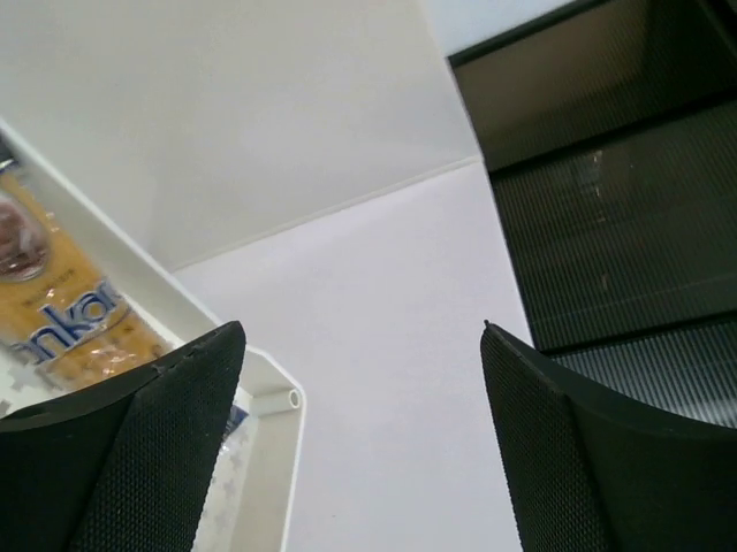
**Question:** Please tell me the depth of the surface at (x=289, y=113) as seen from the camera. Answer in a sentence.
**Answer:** From the look of it, the surface at (x=289, y=113) is 45.1 cm from the camera.

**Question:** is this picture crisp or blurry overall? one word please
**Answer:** blurry

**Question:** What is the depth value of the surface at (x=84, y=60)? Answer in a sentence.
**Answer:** The range from the camera to the surface at (x=84, y=60) is 37.8 cm.

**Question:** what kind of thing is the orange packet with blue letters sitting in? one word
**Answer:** tray

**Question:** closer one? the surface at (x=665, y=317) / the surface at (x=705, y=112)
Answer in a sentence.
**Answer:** Measured from the camera, the closer of the surface at (x=665, y=317) and the surface at (x=705, y=112) is the surface at (x=665, y=317).

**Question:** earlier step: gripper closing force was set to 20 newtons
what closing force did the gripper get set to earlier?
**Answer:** 20 newtons

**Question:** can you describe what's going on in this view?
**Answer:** two black gripper fingers poke up from the bottom of a tilted view. on the left there's a pale tray with an orange packet that has blue lettering on it, and plain white surfaces fill the middle. over on the right there are dark, see-through-looking panels with a fine striped texture.

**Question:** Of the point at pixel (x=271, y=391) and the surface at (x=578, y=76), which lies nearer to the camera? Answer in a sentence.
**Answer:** Between the point at pixel (x=271, y=391) and the surface at (x=578, y=76), the one closer to the camera is the point at pixel (x=271, y=391).

